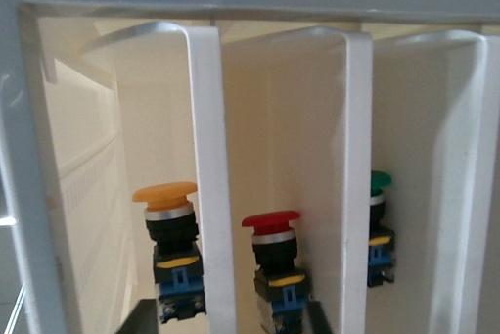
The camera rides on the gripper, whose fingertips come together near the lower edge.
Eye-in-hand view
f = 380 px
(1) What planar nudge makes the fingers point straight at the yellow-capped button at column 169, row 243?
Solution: left by 3.8 centimetres, up by 2.5 centimetres
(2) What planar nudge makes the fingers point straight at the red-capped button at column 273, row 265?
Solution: right by 2.4 centimetres, up by 0.4 centimetres
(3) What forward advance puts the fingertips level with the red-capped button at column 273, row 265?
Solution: 8.4 centimetres
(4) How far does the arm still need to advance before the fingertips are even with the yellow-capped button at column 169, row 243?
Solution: 5.7 centimetres
